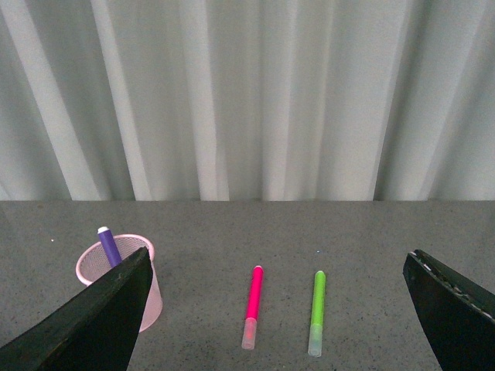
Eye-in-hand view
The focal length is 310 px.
From this vantage point, how far off is the green pen near (319,294)? Round it. -> ~17 inches.
From this vantage point, how far off is the pink cup? Round it. -> ~15 inches.
From this vantage point, how far off is the purple pen near (105,236)? Round it. -> ~13 inches.
